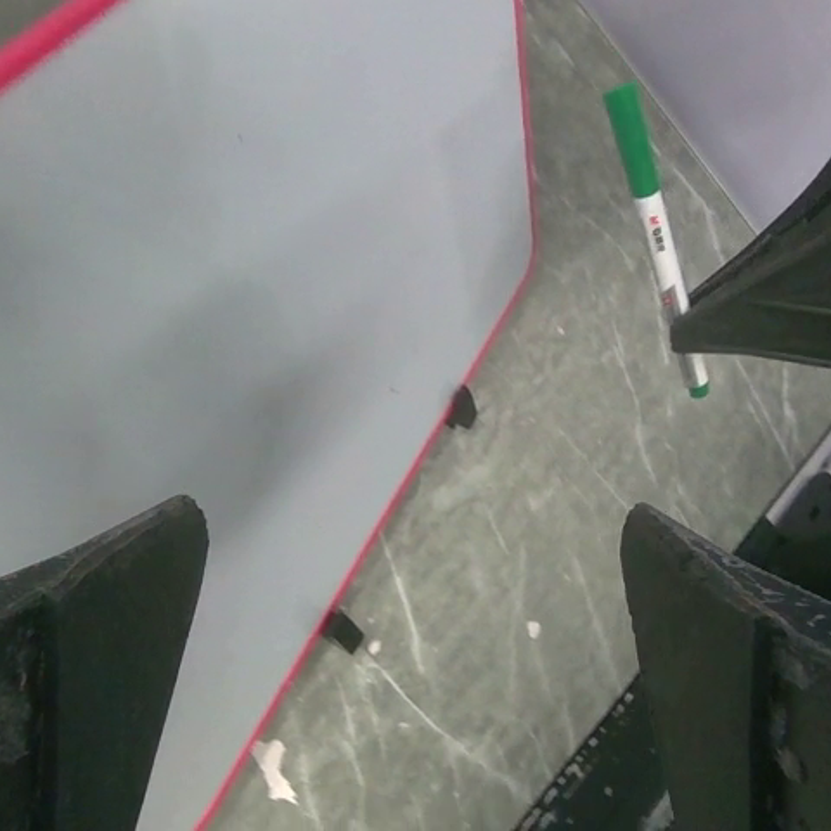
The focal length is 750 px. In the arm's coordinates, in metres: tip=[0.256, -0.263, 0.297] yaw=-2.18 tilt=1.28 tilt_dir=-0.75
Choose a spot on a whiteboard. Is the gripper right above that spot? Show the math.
Whiteboard: pixel (141, 260)
Going straight down, the gripper lands at: (231, 609)
Offset right in the image ≈ -0.058 m
Offset up in the image ≈ 0.084 m
Image right, in the arm's axes = (cos(yaw), sin(yaw)) = (cos(-2.18), sin(-2.18)) = (-0.572, -0.820)
Image up, in the arm's axes = (-sin(yaw), cos(yaw)) = (0.820, -0.572)
Move = offset right × image right + offset up × image up = -0.058 × (-0.572, -0.820) + 0.084 × (0.820, -0.572) = (0.102, 0.000) m
New position = tip + move = (0.256, -0.263) + (0.102, 0.000) = (0.358, -0.263) m
Length of the move = √(0.102² + 0.000²) = 0.102 m
Lined up (within 0.02 m)? 0.102 ≥ 0.02, so no
